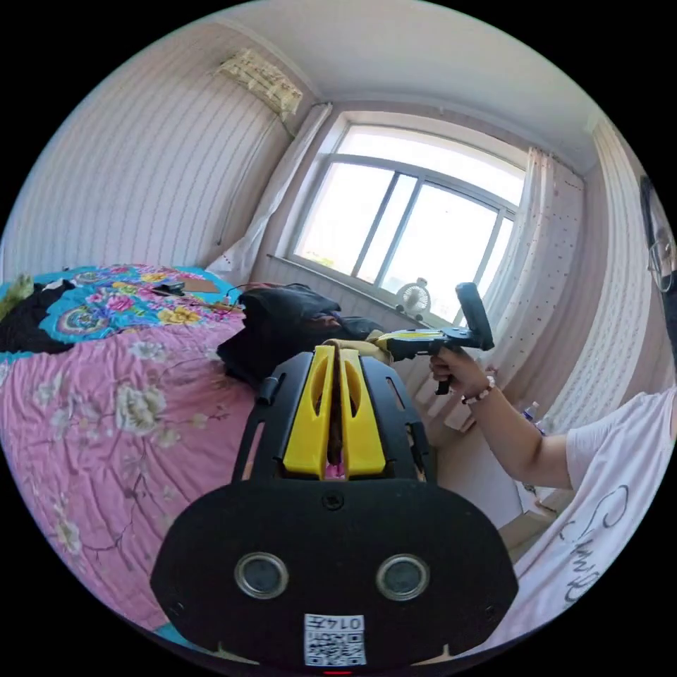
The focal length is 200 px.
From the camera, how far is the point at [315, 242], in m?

The point at [315, 242] sits about 2.201 m away.

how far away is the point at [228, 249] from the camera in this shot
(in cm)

That's 186.5 cm.

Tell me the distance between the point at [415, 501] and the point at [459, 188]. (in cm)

Around 245.1 cm.

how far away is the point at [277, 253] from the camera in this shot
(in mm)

2189 mm or so.

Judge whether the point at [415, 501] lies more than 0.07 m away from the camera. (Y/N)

N

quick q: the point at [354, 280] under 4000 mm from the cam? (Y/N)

Y

